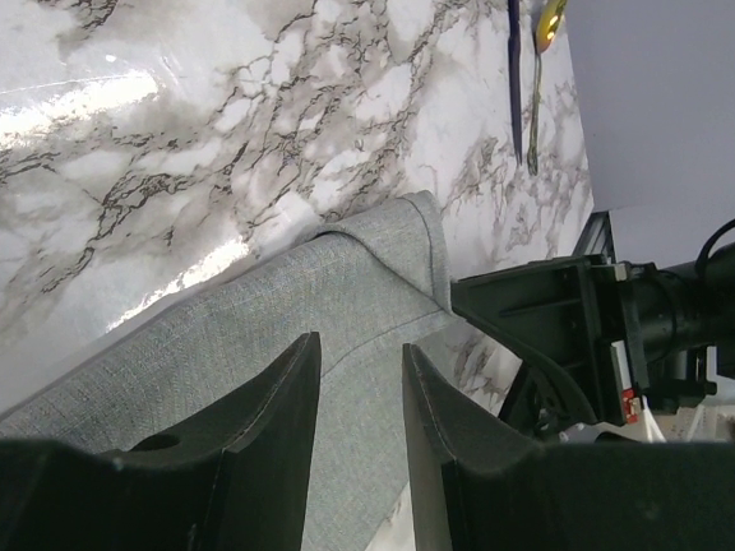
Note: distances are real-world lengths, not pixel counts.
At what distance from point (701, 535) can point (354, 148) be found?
27.4 cm

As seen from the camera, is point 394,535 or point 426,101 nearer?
point 394,535

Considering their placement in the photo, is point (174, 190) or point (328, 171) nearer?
point (174, 190)

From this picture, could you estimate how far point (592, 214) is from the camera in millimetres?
741

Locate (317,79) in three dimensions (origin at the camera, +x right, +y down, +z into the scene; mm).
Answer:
(-26, -102, 263)

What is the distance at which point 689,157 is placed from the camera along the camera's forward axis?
25.79 inches

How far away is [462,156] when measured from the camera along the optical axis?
394 millimetres

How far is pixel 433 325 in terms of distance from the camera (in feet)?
1.045

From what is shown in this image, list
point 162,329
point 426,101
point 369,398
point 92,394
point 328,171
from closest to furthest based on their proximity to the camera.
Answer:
point 92,394
point 162,329
point 328,171
point 369,398
point 426,101

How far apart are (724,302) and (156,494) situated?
0.331 meters

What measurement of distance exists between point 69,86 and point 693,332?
0.345 metres

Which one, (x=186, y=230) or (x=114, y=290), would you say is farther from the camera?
(x=186, y=230)

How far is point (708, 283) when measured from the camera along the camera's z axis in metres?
0.292

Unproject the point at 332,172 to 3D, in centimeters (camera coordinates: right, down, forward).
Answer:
(-1.9, -5.5, 27.2)

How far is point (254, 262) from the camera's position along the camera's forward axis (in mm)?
228

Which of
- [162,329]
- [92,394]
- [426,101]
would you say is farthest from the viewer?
[426,101]

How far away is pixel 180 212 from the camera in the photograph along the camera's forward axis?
0.199 meters

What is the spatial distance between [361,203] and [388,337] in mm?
79

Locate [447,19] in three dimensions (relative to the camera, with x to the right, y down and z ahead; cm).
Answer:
(6.0, -19.2, 37.8)

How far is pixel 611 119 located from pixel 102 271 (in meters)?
0.688

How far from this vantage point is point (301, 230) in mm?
252

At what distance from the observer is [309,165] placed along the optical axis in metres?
0.258

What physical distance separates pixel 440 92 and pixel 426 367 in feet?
0.984
